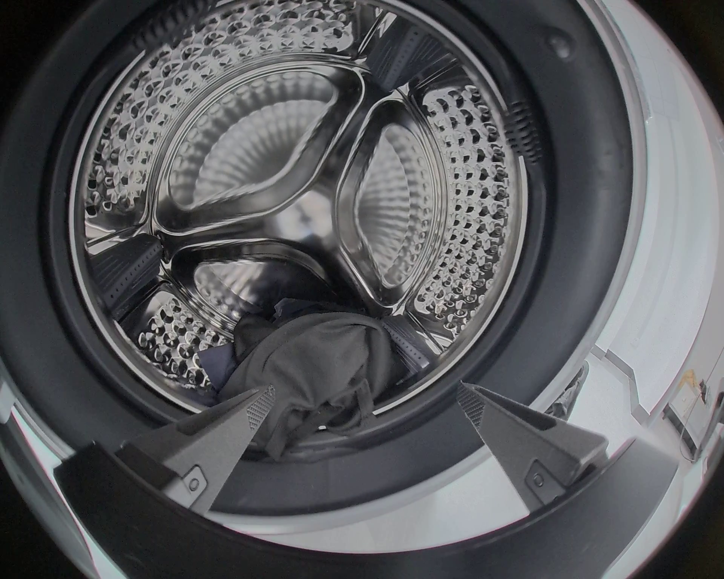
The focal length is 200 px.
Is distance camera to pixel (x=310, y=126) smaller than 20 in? yes
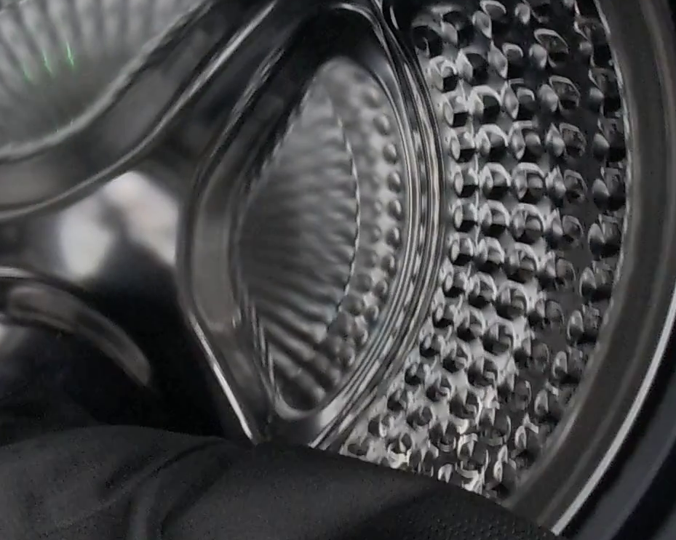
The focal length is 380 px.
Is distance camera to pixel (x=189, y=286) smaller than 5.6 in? no
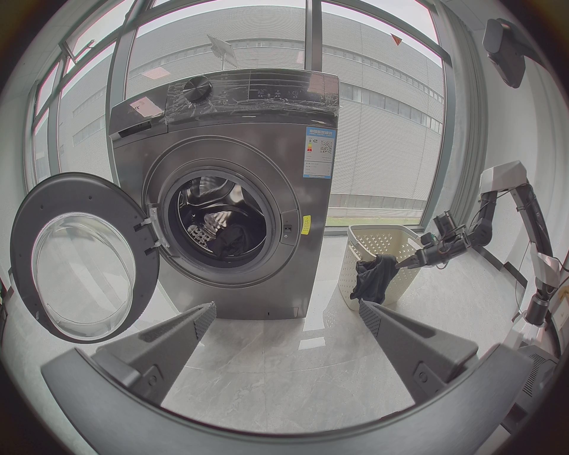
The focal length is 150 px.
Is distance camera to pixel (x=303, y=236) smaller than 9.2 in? no
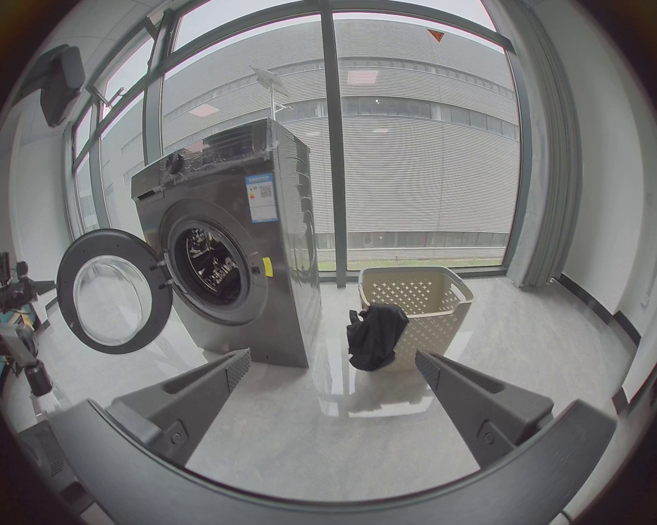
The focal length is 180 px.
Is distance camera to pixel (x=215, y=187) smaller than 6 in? no
